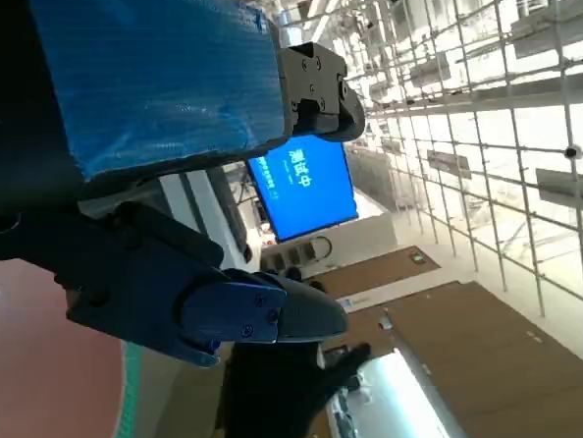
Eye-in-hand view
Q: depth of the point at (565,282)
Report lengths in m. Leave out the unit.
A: 3.14
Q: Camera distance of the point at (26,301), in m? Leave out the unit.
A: 0.32
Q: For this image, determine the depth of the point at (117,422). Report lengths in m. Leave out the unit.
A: 0.29
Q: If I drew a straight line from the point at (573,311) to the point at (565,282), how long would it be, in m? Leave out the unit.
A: 0.27
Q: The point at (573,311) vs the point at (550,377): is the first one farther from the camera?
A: yes
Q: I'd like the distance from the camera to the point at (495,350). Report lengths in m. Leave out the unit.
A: 2.65
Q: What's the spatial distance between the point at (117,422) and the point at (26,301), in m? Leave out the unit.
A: 0.13
